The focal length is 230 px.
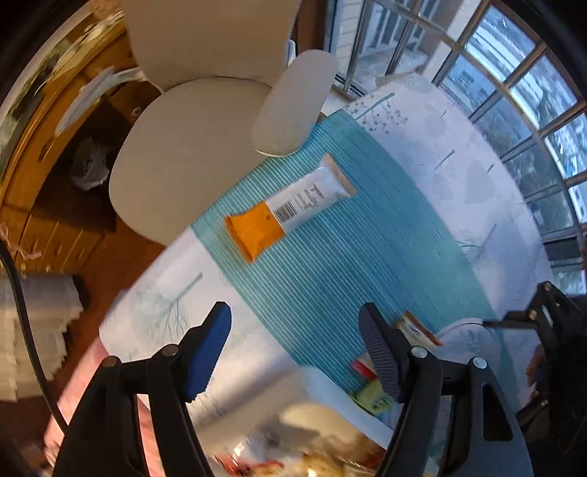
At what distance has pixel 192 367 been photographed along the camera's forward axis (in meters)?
0.07

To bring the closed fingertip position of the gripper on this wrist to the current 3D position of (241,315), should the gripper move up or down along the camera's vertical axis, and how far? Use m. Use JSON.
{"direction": "down", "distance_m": 0.035}

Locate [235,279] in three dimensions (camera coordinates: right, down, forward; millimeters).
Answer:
(-58, 31, 228)

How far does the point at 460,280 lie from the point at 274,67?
0.51 metres

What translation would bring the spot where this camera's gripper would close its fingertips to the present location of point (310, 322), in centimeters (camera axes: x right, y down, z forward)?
(1.9, 4.0, 9.2)

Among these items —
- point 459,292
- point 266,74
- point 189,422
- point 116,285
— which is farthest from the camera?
point 116,285

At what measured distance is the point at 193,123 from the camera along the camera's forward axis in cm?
45.0

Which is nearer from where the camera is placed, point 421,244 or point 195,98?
point 421,244

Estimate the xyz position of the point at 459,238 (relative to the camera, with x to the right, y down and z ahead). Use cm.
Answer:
(20.9, -1.3, 22.5)

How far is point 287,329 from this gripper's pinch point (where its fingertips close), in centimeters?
10.3

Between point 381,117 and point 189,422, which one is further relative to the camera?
point 381,117

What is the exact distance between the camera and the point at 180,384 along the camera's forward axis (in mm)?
61

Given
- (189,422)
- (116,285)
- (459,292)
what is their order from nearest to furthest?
1. (189,422)
2. (459,292)
3. (116,285)

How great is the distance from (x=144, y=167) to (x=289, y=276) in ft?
1.57

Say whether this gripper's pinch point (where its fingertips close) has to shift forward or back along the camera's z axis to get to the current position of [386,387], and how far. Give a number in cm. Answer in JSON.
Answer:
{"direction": "back", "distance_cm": 6.0}

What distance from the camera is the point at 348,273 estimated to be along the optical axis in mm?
227

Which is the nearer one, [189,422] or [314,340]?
[189,422]

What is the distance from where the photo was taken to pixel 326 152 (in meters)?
0.24

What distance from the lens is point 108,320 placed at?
0.22 meters

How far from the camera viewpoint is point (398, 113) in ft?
0.80

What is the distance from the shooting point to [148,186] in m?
0.45

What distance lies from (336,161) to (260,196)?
0.306 ft

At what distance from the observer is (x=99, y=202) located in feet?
2.77

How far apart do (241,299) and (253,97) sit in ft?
1.58

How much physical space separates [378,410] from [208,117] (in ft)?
2.07

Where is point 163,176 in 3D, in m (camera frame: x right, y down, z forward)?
(-0.300, -0.169, 0.447)

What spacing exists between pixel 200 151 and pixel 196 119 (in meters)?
0.10
